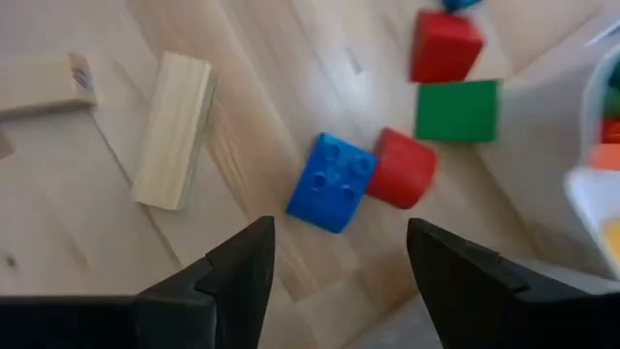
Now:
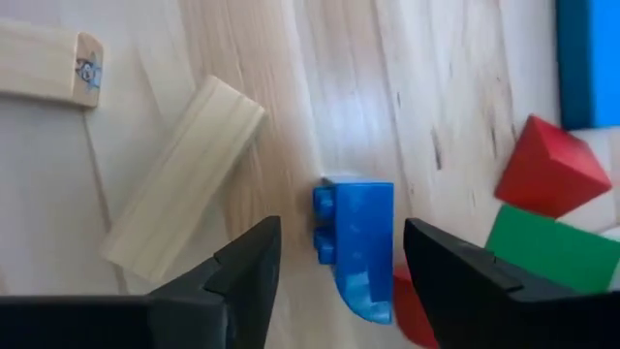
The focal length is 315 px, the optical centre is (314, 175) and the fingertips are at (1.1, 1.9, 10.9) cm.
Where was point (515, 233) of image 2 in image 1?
[433, 102]
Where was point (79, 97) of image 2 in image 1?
[82, 95]
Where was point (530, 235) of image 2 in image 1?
[443, 99]
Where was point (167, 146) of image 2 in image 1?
[150, 114]
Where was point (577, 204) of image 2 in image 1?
[471, 63]
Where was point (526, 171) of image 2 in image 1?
[424, 52]
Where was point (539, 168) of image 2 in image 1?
[435, 47]
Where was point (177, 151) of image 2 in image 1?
[159, 113]
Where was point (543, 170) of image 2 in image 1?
[439, 47]
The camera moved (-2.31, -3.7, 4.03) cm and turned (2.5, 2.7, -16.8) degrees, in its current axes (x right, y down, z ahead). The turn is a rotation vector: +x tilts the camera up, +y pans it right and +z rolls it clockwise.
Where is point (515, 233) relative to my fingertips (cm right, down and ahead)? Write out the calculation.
Same point in image 1: (433, 102)
Lens distortion: small
With the camera's turn undone = (433, 102) rotated by (-2.5, -2.7, 16.8) degrees = (429, 152)
Disparity in x = 429 - 515 = -86 px
Pixels from centre = 429 - 314 = 115 px
Depth = (focal length * move right - pixels from centre * move ahead) / disparity = (315 * (-2.31) - 115 * 4.03) / (-86) = (-727.65 - 463.45) / (-86) = -1191.1 / (-86) = 13.8 cm
Right of the camera = (x - centre x) * depth / focal length = (515 - 314) * 13.8 / 315 = 8.8 cm
Down from the camera = (y - centre y) * depth / focal length = (233 - 175) * 13.8 / 315 = 2.5 cm
From the fingertips = (right, down, depth) - fingertips = (8.8, 2.5, 13.8) - (1.1, 1.9, 10.9) = (7.7, 0.6, 2.9) cm
Between the fingers? no
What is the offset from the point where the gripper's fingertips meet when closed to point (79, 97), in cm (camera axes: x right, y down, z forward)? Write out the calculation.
Same point in image 1: (82, 95)
Lens distortion: small
With the camera's turn undone = (82, 95) rotated by (-2.5, -2.7, 16.8) degrees = (94, 40)
Disparity in y = 40 - 97 = -57 px
Pixels from centre = 40 - 175 = -135 px
Depth = (focal length * move down - pixels from centre * move ahead) / disparity = (315 * (-3.7) - (-135) * 4.03) / (-57) = (-1165.5 - (-544.05)) / (-57) = -621.45 / (-57) = 10.9 cm
Right of the camera = (x - centre x) * depth / focal length = (79 - 314) * 10.9 / 315 = -8.1 cm
Down from the camera = (y - centre y) * depth / focal length = (97 - 175) * 10.9 / 315 = -2.7 cm
From the fingertips = (right, down, depth) - fingertips = (-8.1, -2.7, 10.9) - (1.1, 1.9, 10.9) = (-9.2, -4.6, 0.0) cm
Between the fingers? no
